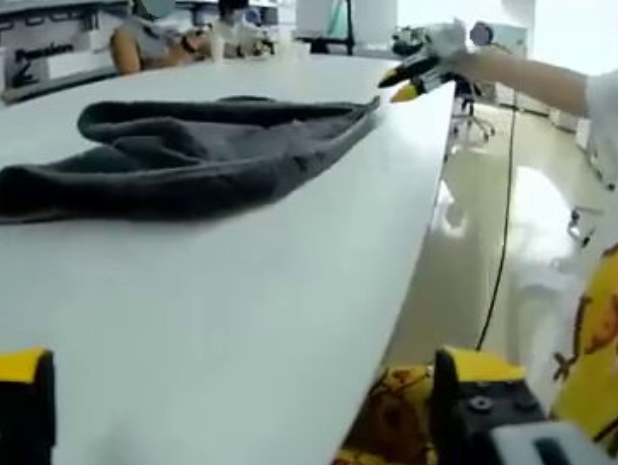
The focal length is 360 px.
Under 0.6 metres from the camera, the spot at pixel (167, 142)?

Yes

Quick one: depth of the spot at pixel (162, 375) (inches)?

About 6.1 inches

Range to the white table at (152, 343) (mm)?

About 170 millimetres

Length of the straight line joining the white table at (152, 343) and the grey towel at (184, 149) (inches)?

About 7.8 inches

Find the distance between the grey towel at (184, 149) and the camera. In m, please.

About 0.310 metres

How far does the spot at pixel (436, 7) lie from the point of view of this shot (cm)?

About 503.1 centimetres

